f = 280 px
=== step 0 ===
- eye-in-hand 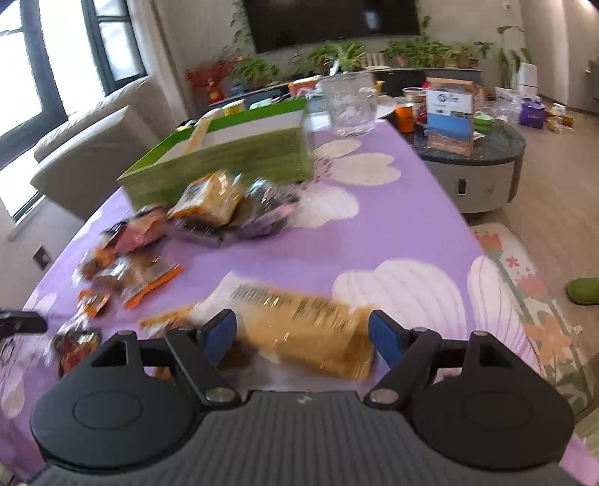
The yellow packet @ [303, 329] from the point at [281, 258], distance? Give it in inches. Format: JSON {"result_in": 3.5}
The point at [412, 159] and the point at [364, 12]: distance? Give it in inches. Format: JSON {"result_in": 99.5}
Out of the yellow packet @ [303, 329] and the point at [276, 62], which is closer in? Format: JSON {"result": "yellow packet @ [303, 329]"}
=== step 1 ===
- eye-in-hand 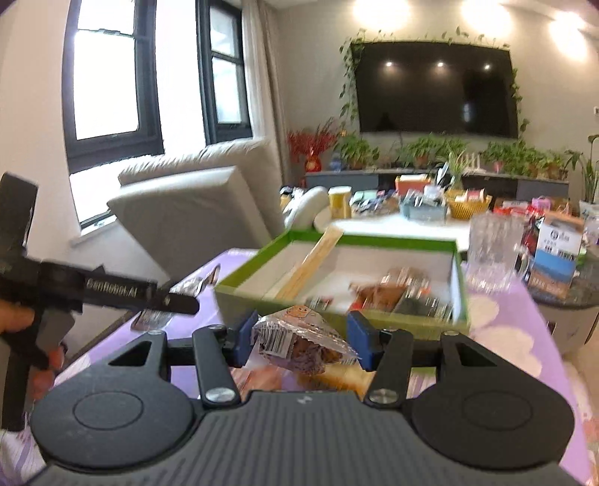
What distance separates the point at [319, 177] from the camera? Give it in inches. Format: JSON {"result_in": 97.7}
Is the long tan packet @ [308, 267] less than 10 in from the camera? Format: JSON {"result": false}
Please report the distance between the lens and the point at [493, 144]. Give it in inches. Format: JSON {"result_in": 78.5}
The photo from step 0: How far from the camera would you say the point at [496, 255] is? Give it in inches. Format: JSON {"result_in": 28.8}
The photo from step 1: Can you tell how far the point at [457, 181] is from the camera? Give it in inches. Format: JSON {"result_in": 44.6}
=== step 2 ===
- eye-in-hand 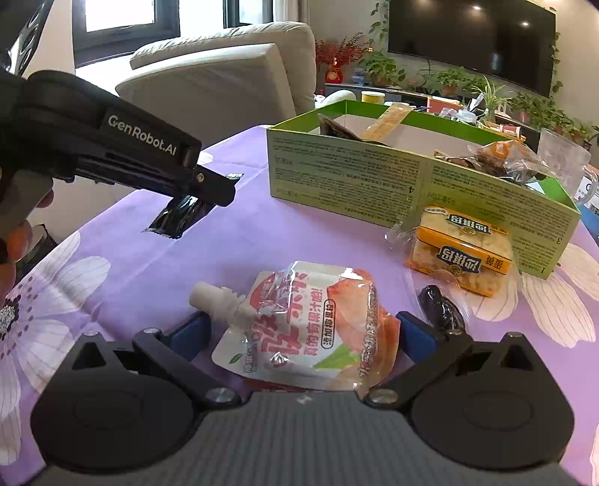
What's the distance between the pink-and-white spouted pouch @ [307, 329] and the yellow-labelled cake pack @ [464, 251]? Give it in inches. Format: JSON {"result_in": 4.5}
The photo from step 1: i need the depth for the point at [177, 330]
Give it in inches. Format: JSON {"result_in": 13.5}
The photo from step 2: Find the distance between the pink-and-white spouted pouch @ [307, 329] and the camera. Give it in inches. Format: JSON {"result_in": 4.1}
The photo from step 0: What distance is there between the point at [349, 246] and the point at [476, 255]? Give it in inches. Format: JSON {"result_in": 4.0}
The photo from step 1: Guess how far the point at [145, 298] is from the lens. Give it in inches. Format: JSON {"result_in": 6.2}
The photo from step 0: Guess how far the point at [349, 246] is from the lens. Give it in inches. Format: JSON {"result_in": 8.7}
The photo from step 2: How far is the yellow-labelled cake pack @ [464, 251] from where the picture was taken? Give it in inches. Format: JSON {"result_in": 6.0}
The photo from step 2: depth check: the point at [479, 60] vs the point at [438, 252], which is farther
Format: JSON {"result": "point at [479, 60]"}
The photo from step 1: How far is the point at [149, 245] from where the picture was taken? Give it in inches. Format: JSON {"result_in": 36.6}
